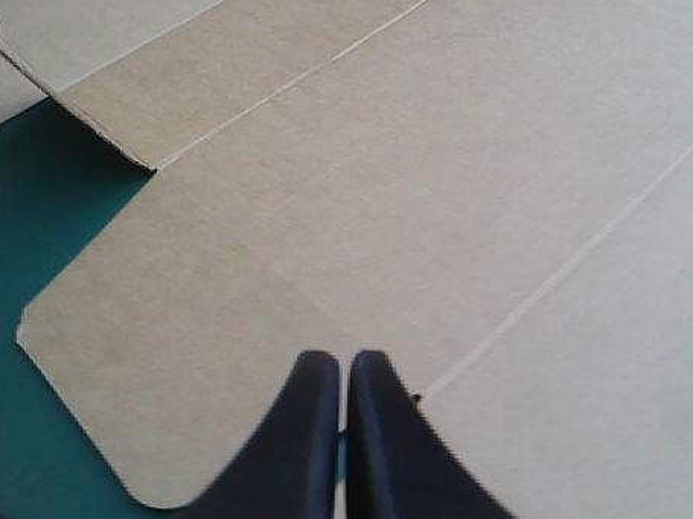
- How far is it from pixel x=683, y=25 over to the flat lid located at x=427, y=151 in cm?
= 17.8
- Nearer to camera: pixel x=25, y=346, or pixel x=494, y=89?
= pixel x=25, y=346
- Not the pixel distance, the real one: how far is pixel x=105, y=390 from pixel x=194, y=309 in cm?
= 4.7
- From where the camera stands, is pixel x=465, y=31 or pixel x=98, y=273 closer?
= pixel x=98, y=273
